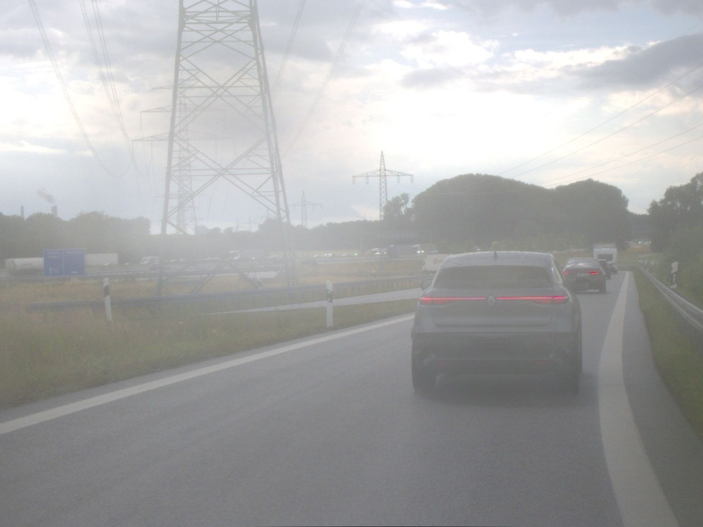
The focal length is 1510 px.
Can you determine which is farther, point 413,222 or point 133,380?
point 133,380

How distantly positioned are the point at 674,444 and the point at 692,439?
0.59 meters

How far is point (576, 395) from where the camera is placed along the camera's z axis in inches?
576

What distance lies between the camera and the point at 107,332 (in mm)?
29125

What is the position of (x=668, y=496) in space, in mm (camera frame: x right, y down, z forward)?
(1987, 1452, 9410)

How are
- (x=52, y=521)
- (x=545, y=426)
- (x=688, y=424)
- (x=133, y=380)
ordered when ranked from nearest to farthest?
(x=52, y=521) < (x=688, y=424) < (x=545, y=426) < (x=133, y=380)

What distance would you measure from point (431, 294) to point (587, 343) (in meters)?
1.59

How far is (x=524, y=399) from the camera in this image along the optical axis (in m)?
14.7

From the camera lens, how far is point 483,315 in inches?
582

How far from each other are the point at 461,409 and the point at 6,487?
613 cm

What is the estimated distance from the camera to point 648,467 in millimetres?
10603

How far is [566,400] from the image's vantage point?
1463 centimetres

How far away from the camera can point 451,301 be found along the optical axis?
48.5 feet

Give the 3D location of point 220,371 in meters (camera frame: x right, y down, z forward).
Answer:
(-1.70, 1.38, 19.50)

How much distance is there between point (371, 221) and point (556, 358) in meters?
2.25

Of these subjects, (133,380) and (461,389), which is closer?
(461,389)

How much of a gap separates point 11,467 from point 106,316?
19.1 m

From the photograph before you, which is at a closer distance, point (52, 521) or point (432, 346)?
point (52, 521)

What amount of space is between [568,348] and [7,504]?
7.01 metres

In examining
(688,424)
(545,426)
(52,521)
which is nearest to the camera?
(52,521)

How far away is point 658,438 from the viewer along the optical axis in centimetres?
1245

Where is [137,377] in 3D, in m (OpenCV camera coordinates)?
(-2.65, 1.40, 18.71)

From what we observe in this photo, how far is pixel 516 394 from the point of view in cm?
1470
